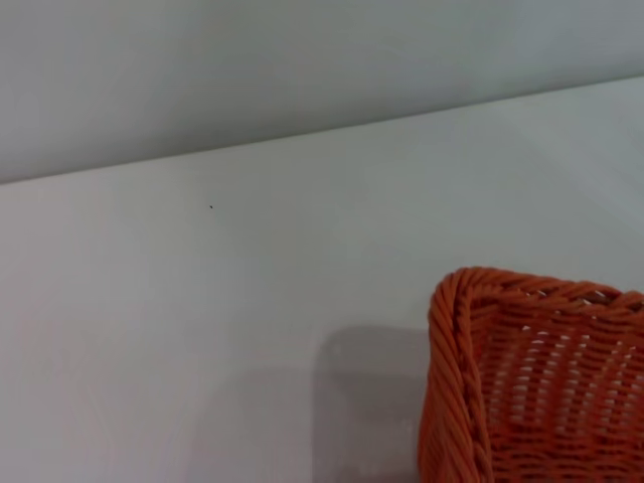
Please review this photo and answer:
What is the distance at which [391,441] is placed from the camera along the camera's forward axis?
303mm

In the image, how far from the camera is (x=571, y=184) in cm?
45.3

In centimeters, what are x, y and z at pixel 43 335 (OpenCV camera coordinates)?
(-13.8, 4.7, 31.6)

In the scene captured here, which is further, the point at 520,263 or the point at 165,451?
the point at 520,263

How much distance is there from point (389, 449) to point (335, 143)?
23.0cm

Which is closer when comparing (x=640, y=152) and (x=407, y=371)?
(x=407, y=371)

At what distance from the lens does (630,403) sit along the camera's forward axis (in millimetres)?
312

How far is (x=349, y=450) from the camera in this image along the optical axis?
29.7 centimetres

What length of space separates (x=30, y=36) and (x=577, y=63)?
0.446m

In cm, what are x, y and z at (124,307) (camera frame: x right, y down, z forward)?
(-10.3, 3.4, 33.3)

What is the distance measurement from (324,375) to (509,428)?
9.7 cm

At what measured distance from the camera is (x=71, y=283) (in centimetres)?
33.9

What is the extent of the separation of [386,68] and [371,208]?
121 mm

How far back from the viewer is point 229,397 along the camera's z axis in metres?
0.306

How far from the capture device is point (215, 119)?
432 millimetres

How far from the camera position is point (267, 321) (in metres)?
0.338

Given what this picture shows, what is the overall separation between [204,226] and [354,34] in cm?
16.8

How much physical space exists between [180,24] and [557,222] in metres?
0.277

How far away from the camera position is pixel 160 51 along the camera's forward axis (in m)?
0.372

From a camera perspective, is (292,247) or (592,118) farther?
(592,118)

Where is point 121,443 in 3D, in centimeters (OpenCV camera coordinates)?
(-8.9, 9.2, 28.5)
